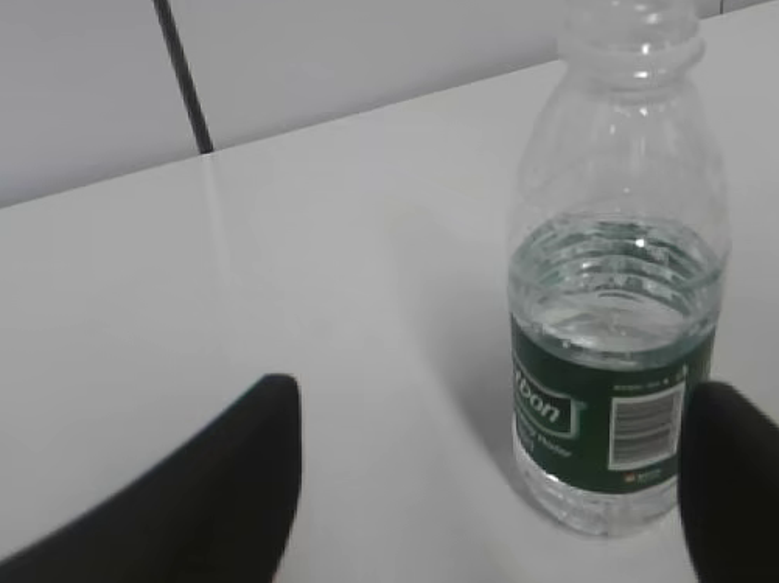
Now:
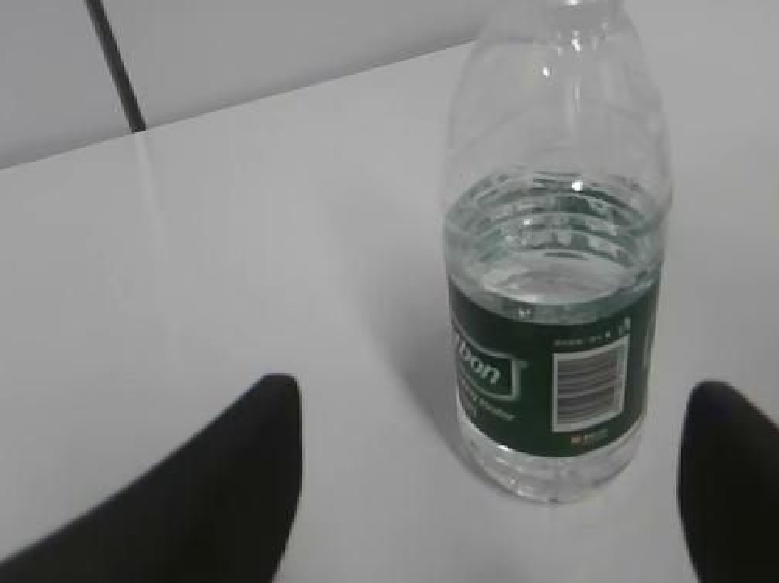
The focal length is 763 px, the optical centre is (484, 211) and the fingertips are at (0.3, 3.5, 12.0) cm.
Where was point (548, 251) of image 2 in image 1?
[604, 292]
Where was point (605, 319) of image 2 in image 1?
[663, 366]
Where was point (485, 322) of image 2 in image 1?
[546, 363]
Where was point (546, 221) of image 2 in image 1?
[604, 265]
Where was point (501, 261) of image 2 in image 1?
[559, 302]
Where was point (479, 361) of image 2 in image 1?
[539, 399]
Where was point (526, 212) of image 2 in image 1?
[584, 255]
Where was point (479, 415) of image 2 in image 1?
[536, 449]
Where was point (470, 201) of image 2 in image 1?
[533, 244]
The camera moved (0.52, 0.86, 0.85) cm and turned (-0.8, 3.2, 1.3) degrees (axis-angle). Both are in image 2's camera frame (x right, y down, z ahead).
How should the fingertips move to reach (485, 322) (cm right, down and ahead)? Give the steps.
Same point in image 1: (546, 363)
Lens distortion: small
Without the rotation = (546, 363) rotated by (0.8, -3.2, -1.3) degrees = (506, 351)
Parallax in y = 351 − 322 = 29 px
Pixels from centre = 351 − 211 = 140 px
Depth = (focal length × move down − pixels from centre × move ahead) / parallax = (763 × 0.86 − 140 × 0.85) / 29 = (656.18 − 119) / 29 = 537.18 / 29 = 18.5 cm
Right of the camera = (x − centre x) × depth / focal length = (485 − 484) × 18.5 / 763 = 0.0 cm
Down from the camera = (y − centre y) × depth / focal length = (322 − 211) × 18.5 / 763 = 2.7 cm
From the fingertips = (right, down, depth) − fingertips = (0.0, 2.7, 18.5) − (0.3, 3.5, 12.0) = (-0.3, -0.8, 6.5) cm
If I closed now, would that point be between the fingertips? no
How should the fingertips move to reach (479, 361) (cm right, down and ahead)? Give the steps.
Same point in image 1: (539, 399)
Lens distortion: small
Without the rotation = (539, 399) rotated by (0.8, -3.2, -1.3) degrees = (500, 386)
Parallax in y = 386 − 361 = 25 px
Pixels from centre = 386 − 211 = 175 px
Depth = (focal length × move down − pixels from centre × move ahead) / parallax = (763 × 0.86 − 175 × 0.85) / 25 = (656.18 − 148.75) / 25 = 507.43 / 25 = 20.3 cm
Right of the camera = (x − centre x) × depth / focal length = (479 − 484) × 20.3 / 763 = -0.1 cm
Down from the camera = (y − centre y) × depth / focal length = (361 − 211) × 20.3 / 763 = 4.0 cm
From the fingertips = (right, down, depth) − fingertips = (-0.1, 4.0, 20.3) − (0.3, 3.5, 12.0) = (-0.4, 0.5, 8.3) cm
If I closed now, would that point be between the fingertips? no
